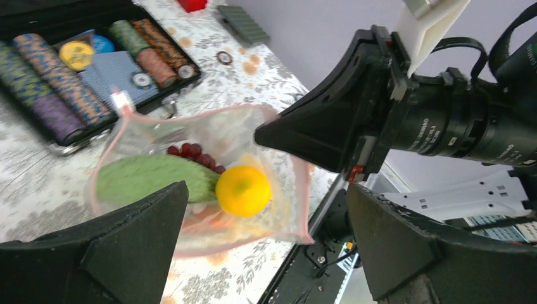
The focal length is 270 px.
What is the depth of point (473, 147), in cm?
18.7
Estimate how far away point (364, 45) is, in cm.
17.5
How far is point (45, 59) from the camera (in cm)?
41.1
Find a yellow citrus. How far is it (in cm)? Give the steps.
Pixel: (243, 185)
Edge pixels: (215, 191), (270, 191)
Span in the image = 270 − 215 = 55 px
Physical span ≈ 6.5 cm
Distance from the camera = focal length × physical span / span in the image = 270 × 6.5 / 55 = 31.9 cm
